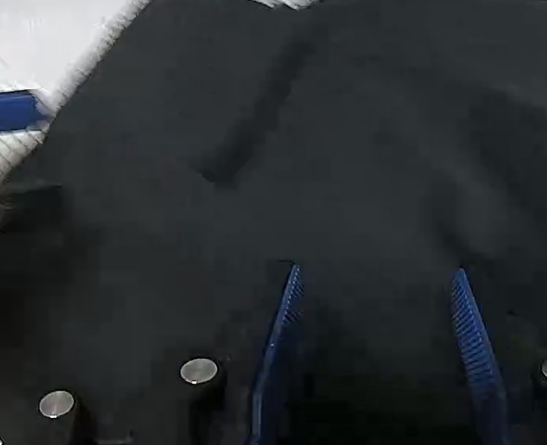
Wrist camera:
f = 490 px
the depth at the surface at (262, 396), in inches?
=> 3.2 inches
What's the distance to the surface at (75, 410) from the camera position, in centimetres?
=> 7.6 centimetres
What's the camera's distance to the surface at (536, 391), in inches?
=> 2.8 inches
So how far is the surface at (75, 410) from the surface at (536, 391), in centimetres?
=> 7.8 centimetres
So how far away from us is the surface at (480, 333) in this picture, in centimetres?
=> 9.0 centimetres
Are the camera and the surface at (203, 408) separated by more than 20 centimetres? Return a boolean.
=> false
